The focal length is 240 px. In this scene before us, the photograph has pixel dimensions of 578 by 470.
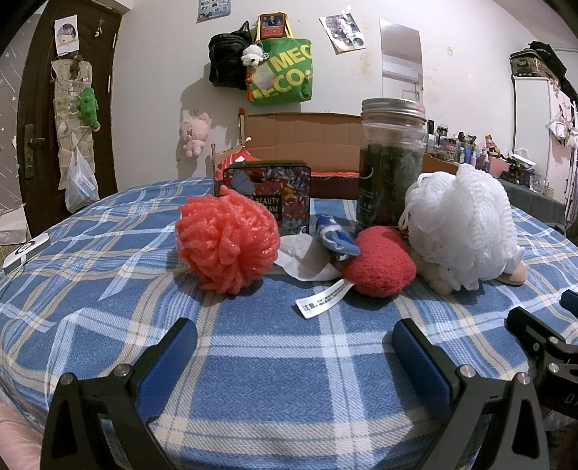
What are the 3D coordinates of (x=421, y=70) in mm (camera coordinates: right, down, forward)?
(844, -1100, 1080)

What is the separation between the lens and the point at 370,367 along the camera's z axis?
0.285 ft

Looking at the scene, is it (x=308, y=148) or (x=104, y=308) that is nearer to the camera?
(x=104, y=308)

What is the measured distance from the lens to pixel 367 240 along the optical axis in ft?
0.471

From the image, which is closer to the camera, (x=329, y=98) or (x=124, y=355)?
(x=124, y=355)

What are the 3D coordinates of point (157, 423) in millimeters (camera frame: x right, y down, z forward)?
(-50, 69, 57)

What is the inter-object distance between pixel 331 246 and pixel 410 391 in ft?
0.281

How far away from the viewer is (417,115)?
15.1 centimetres

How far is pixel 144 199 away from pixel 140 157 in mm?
1249

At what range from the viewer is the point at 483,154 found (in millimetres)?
1073

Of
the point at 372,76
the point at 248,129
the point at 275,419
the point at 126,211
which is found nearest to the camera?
the point at 275,419

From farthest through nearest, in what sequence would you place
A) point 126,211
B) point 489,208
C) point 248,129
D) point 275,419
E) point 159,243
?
point 248,129 > point 126,211 > point 159,243 > point 489,208 > point 275,419

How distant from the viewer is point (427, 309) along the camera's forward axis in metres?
0.118

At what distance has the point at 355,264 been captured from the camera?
0.425 ft

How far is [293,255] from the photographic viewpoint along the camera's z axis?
154 millimetres

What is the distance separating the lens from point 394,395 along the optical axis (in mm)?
71

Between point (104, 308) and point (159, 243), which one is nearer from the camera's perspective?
point (104, 308)

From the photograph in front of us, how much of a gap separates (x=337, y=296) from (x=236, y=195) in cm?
8.2

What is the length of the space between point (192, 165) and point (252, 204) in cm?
139.4

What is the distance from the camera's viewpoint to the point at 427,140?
46.19 inches

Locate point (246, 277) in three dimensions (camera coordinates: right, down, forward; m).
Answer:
(-0.024, 0.023, 0.129)

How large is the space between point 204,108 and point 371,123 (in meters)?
1.344

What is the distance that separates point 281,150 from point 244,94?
94.0 centimetres
